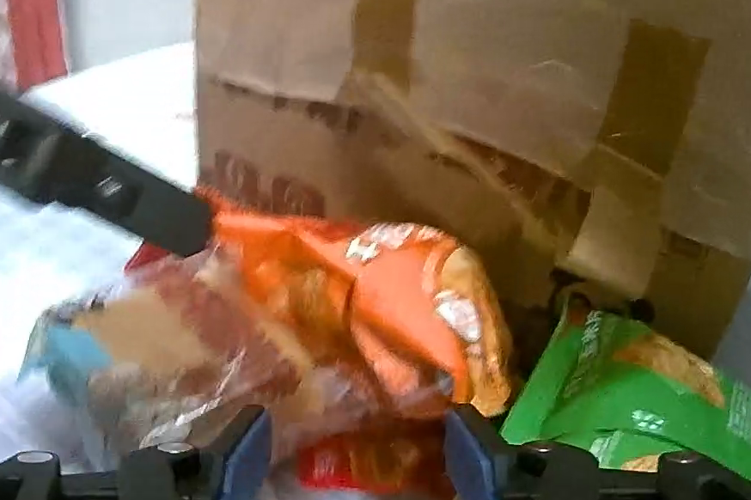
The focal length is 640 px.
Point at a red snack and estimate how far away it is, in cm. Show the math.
Location: (360, 464)
Edges: (372, 492), (373, 430)
Apparent size = sqrt((373 - 372)^2 + (492 - 430)^2) = 62 px
Real size: about 2.3 cm
Depth = focal length * real size / apparent size = 640 * 2.3 / 62 = 23.7 cm
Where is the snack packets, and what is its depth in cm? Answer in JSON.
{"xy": [326, 314], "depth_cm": 21.0}
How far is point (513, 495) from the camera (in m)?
0.090
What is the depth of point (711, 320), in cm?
21.8
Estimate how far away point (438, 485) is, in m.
0.224
